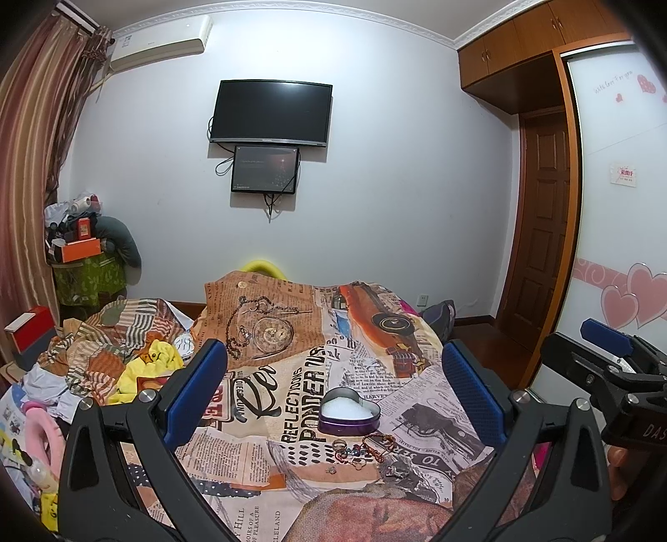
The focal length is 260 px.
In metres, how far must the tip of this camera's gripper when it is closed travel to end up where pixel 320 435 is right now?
0.29

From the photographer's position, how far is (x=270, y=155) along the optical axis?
1.38 metres

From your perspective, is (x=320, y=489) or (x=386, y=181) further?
(x=386, y=181)

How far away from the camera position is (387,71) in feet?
4.64

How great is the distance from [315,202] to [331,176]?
0.659ft

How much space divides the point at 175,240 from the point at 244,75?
1.19m

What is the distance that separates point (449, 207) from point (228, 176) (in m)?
1.57

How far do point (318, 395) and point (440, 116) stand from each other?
197.9cm

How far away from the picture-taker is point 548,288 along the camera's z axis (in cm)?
146.3

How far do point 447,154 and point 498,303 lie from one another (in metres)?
1.42

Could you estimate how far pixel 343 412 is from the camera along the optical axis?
364mm

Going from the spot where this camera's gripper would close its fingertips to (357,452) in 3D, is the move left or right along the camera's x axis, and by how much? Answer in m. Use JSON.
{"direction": "right", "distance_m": 0.033}

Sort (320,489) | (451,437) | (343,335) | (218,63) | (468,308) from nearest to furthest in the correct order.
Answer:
(320,489) < (451,437) < (343,335) < (218,63) < (468,308)

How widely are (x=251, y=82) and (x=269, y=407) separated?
167.9 centimetres

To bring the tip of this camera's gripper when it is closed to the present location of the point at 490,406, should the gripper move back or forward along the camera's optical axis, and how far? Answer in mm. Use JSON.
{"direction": "back", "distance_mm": 65}

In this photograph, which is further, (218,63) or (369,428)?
(218,63)

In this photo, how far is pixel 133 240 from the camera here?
128.6cm

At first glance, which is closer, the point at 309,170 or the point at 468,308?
the point at 309,170

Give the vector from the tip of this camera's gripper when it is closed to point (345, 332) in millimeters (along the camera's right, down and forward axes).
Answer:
(36, 166, 667)

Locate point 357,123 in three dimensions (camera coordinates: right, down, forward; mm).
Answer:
(155, -953, 1492)

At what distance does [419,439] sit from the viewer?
31.8 cm

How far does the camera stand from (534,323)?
1570 mm

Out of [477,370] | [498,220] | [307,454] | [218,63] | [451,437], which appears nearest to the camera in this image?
[477,370]

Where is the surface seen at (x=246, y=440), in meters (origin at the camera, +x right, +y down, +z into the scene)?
(-0.128, 0.250, 0.298)

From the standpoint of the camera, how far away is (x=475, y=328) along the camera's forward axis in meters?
2.04

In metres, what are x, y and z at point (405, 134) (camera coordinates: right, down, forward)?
(0.496, -0.932, 1.567)

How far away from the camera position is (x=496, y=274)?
2.05 metres
